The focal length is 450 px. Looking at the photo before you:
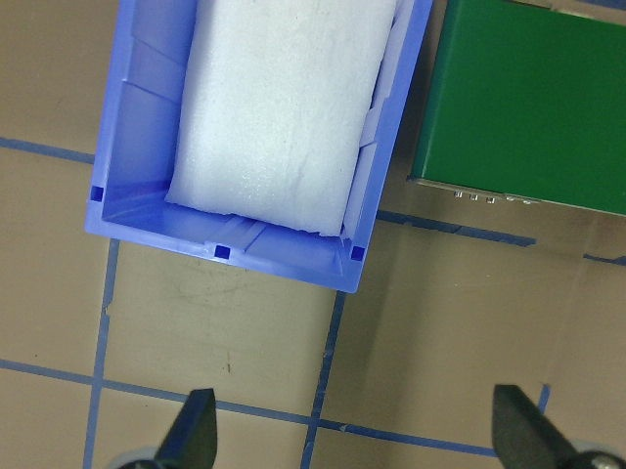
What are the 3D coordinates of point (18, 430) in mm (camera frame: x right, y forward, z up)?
(-331, 502, -217)

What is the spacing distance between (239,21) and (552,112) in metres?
0.27

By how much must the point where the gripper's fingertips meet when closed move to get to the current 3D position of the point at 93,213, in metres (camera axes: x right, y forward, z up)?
(-0.170, 0.161, 0.074)

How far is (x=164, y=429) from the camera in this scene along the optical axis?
1.642ft

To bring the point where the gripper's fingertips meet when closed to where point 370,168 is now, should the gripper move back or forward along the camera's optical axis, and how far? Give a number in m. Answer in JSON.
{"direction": "forward", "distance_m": 0.156}

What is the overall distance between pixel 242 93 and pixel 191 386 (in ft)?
1.02

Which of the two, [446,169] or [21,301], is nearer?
[446,169]

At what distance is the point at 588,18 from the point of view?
0.35 metres

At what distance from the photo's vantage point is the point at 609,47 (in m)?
0.36

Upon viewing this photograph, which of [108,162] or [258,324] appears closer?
[108,162]

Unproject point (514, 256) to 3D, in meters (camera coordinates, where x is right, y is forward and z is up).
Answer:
(0.204, 0.464, -0.021)

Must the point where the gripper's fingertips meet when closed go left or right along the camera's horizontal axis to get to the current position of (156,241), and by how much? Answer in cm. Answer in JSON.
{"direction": "left", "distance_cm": 12.7}

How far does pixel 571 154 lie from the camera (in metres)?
0.37

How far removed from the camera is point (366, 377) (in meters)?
0.49

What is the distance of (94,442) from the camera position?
0.50 meters

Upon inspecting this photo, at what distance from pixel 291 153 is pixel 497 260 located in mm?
236

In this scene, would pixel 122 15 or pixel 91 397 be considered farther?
pixel 91 397

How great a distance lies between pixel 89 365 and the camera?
1.602ft

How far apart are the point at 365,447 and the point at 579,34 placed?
44.7cm

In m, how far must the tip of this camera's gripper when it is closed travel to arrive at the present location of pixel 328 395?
0.35

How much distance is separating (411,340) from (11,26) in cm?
50.2

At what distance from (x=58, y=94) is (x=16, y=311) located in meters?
0.23

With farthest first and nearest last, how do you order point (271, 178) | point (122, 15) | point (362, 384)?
1. point (362, 384)
2. point (271, 178)
3. point (122, 15)

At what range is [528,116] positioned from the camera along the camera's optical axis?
1.204ft

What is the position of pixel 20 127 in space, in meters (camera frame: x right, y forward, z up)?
(-0.291, 0.446, 0.107)

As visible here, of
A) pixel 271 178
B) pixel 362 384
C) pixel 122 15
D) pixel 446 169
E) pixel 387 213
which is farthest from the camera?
pixel 362 384

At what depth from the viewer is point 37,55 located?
434 mm
